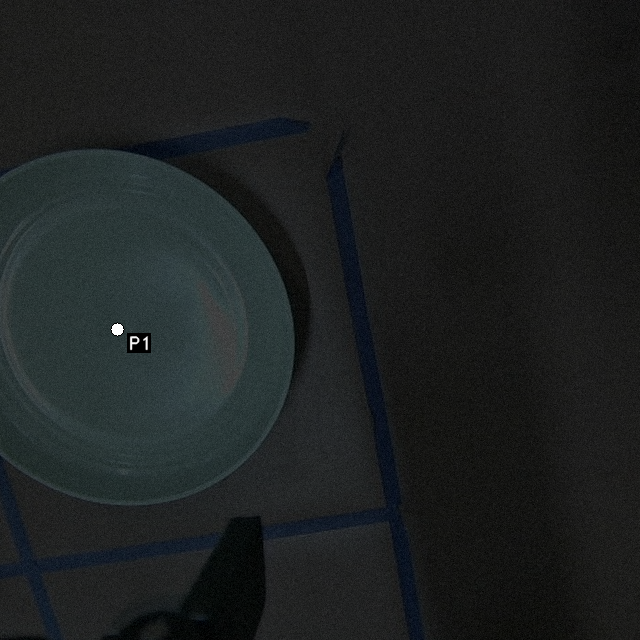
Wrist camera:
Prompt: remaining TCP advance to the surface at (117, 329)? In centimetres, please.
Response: about 20.7 cm

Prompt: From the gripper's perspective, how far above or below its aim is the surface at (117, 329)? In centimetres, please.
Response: 3.4 cm up

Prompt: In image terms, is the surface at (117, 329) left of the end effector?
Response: yep

